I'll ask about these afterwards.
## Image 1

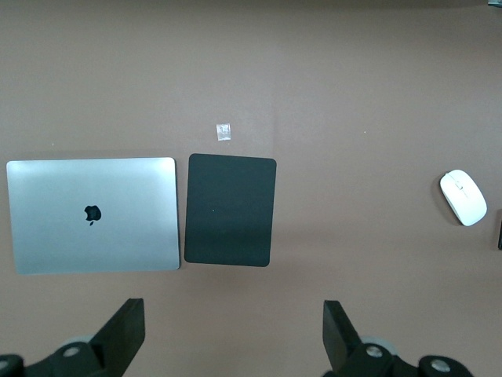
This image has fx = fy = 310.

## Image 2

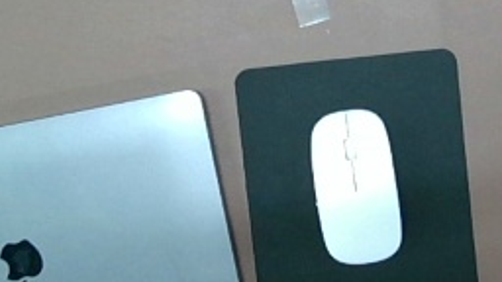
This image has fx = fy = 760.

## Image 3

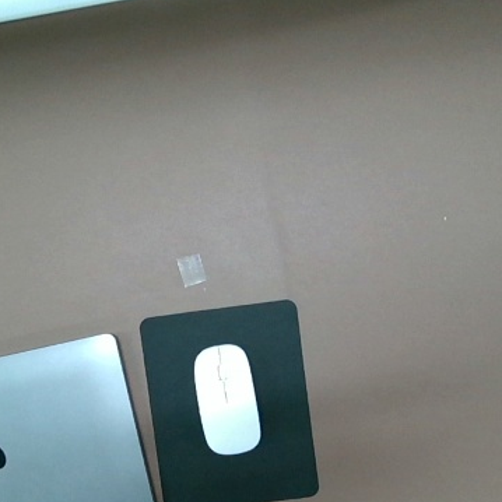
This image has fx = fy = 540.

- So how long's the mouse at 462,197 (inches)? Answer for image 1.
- Approx. 4.4 inches
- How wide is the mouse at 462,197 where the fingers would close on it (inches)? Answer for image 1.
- Approx. 2.5 inches
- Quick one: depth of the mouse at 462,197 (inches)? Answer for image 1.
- Approx. 22.5 inches
